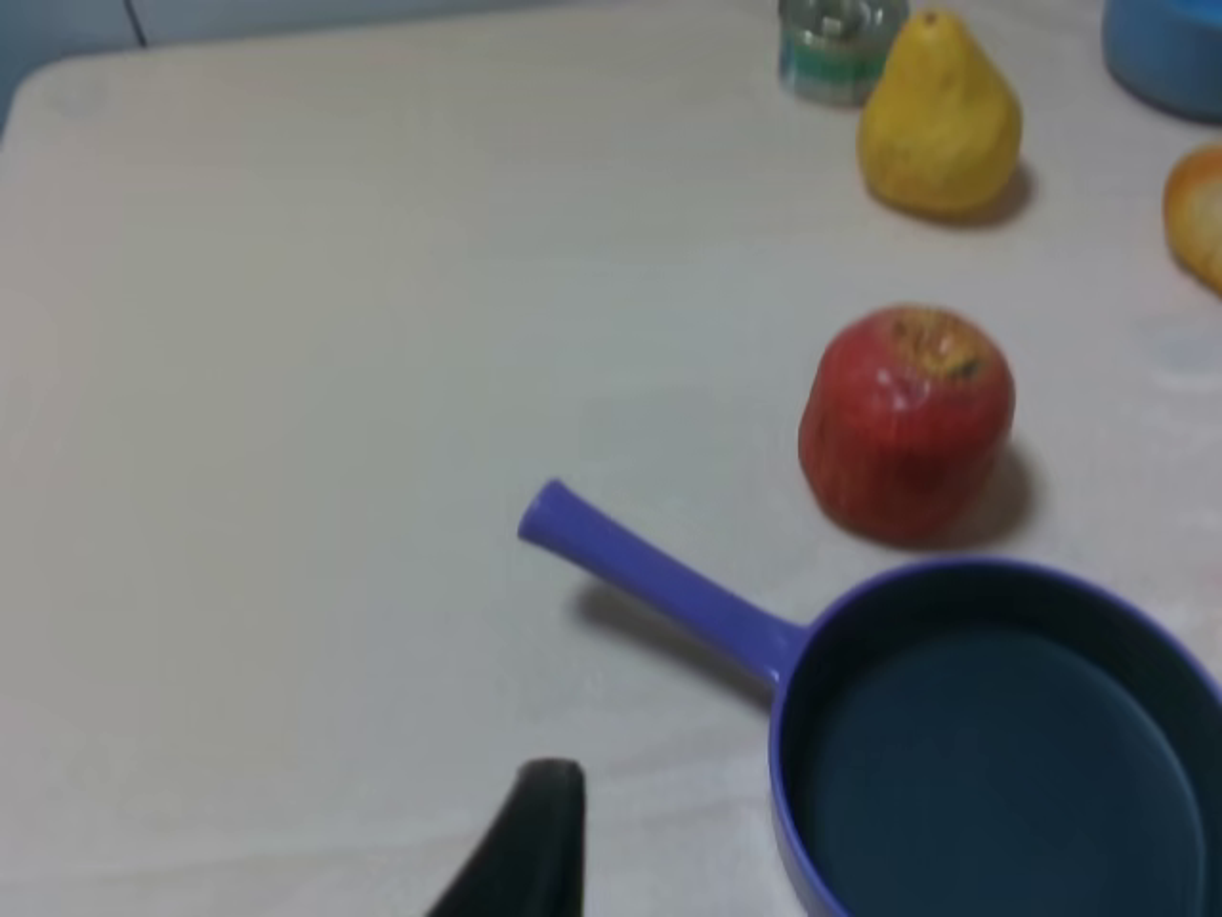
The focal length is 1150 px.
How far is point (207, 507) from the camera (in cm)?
44.4
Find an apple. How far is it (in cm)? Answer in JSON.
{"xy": [907, 426], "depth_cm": 38.3}
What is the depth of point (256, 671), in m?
0.40
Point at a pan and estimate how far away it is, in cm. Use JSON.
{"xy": [993, 767], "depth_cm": 37.1}
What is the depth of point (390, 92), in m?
0.60
